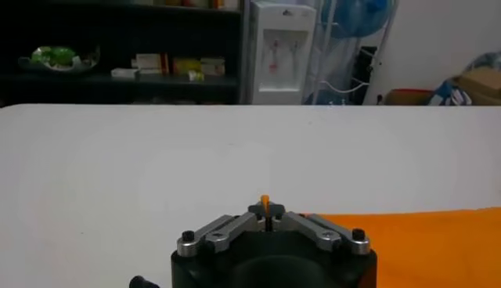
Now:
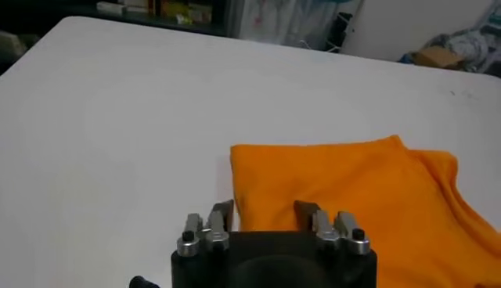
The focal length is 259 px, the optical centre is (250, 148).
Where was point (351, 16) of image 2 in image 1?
[375, 48]
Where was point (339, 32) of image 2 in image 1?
[364, 67]
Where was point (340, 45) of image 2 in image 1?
[367, 80]
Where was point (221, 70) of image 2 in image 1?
[195, 166]
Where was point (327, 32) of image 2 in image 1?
[350, 69]
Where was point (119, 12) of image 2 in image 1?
[132, 77]
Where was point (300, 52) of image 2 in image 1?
[318, 113]
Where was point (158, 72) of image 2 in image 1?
[89, 186]
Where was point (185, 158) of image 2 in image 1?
out of view
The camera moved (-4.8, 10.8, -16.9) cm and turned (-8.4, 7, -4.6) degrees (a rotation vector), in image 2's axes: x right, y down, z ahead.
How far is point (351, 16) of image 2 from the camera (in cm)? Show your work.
Match in image 1: (375, 48)
Lens distortion: small
With the camera's turn undone = (375, 48) rotated by (8.4, -7, 4.6) degrees = (354, 18)
Shift in x = 354 - 351 = 3 px, too small to triangulate
Depth: about 178.7 cm
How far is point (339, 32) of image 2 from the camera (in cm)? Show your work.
Match in image 1: (364, 67)
Lens distortion: small
With the camera's turn undone = (364, 67) rotated by (8.4, -7, 4.6) degrees = (341, 37)
Shift in y = 37 - 32 = 5 px, too small to triangulate
Depth: about 179.6 cm
